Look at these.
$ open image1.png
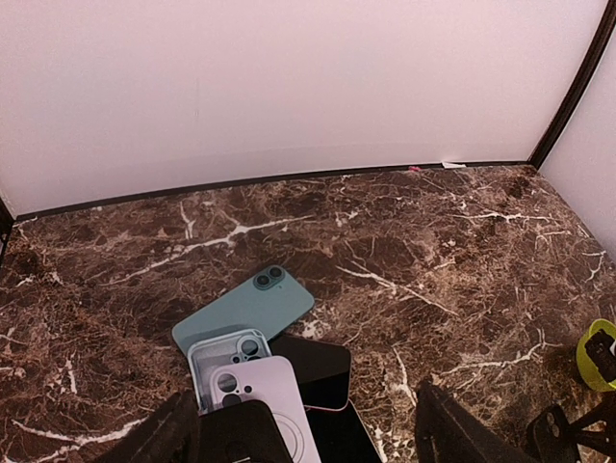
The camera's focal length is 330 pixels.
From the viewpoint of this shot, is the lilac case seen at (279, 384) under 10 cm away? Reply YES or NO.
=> NO
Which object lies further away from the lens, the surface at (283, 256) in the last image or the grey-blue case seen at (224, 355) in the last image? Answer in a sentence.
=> Of the pair the surface at (283, 256) in the last image and the grey-blue case seen at (224, 355) in the last image, the one farther out is the surface at (283, 256) in the last image.
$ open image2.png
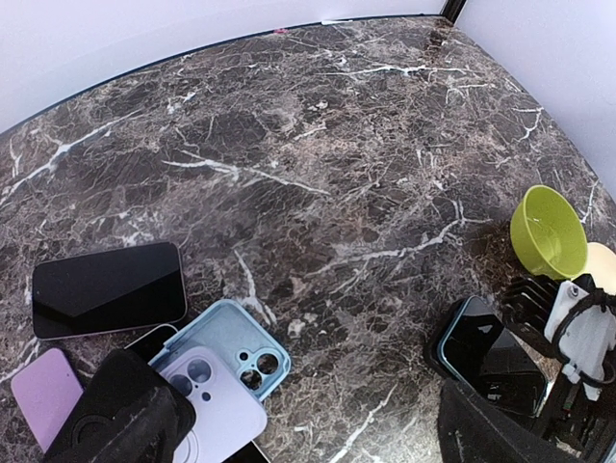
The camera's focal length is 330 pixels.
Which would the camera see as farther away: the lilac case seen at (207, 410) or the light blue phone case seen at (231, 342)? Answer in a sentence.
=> In terms of distance to the camera, between the lilac case seen at (207, 410) and the light blue phone case seen at (231, 342) the larger belongs to the light blue phone case.
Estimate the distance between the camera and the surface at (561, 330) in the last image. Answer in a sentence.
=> The surface at (561, 330) in the last image appears at a camera distance of 14.0 cm.
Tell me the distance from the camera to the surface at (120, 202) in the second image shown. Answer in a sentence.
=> The surface at (120, 202) in the second image shown lies at roughly 28.3 cm from the camera.
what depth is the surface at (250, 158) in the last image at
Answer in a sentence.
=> The surface at (250, 158) in the last image sits 32.5 cm from the camera.
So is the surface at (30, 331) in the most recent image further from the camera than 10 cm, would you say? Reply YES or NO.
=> YES
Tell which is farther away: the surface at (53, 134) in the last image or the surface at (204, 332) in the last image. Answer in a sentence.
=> Between the surface at (53, 134) in the last image and the surface at (204, 332) in the last image, the greater distance from the camera belongs to the surface at (53, 134) in the last image.
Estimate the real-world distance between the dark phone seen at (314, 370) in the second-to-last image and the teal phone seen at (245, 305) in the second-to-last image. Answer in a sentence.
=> Measured in 3D, the distance from the dark phone seen at (314, 370) in the second-to-last image to the teal phone seen at (245, 305) in the second-to-last image is 9.6 cm.
